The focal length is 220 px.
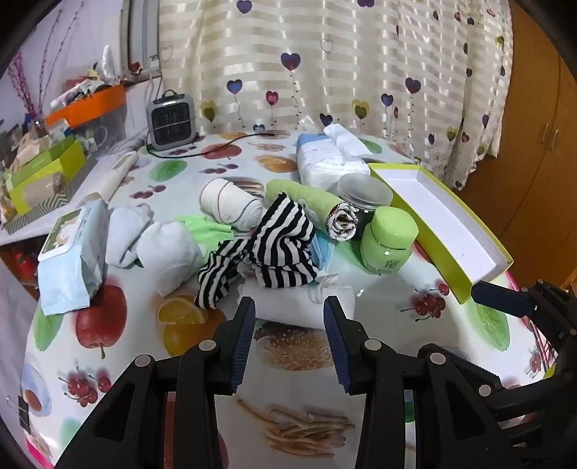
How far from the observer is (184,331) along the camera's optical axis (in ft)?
0.577

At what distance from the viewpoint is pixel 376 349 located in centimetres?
7.2

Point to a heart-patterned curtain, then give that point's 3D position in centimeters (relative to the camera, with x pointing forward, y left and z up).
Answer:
(343, 65), at (51.4, -17.3, 56.5)

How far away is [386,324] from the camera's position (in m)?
0.193

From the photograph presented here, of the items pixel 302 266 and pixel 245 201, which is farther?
pixel 245 201

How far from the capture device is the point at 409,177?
15.95 inches

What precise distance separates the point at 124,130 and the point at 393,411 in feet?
3.052

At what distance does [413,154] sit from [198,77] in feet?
2.784

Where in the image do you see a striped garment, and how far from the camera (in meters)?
(267, 245), 0.160 meters

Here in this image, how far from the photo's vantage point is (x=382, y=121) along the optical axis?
0.648m

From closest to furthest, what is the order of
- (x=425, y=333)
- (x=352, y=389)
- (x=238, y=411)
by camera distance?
(x=352, y=389)
(x=238, y=411)
(x=425, y=333)

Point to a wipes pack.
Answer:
[72,249]

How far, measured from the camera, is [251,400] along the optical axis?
0.461ft

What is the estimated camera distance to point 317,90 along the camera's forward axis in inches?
22.91

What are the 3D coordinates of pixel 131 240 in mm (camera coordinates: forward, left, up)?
(208, 178, 5)

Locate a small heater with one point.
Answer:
(170, 121)

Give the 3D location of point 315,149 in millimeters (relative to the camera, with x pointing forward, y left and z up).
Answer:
(310, -41, 143)

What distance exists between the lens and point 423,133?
70.4 centimetres

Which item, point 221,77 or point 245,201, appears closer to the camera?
point 245,201

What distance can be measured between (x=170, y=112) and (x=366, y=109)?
0.621 metres

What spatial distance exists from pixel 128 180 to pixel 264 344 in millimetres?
412

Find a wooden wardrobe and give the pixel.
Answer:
(541, 126)
